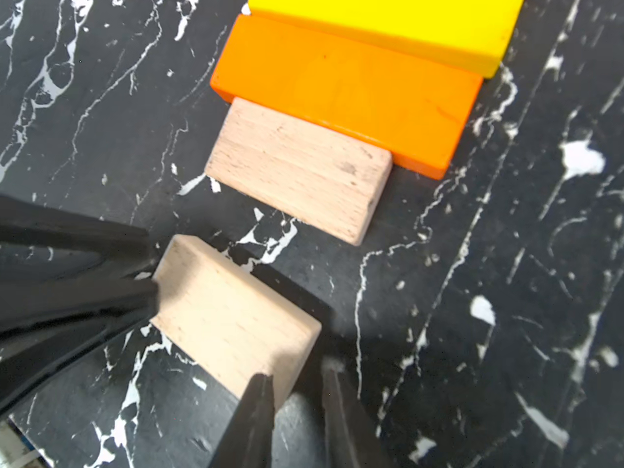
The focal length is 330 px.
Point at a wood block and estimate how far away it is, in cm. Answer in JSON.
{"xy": [233, 324], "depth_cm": 10.2}
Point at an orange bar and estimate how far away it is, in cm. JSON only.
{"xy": [394, 99], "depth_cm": 10.4}
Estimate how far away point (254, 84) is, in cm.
12.0
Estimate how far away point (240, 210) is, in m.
0.129
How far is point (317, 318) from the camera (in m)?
0.114
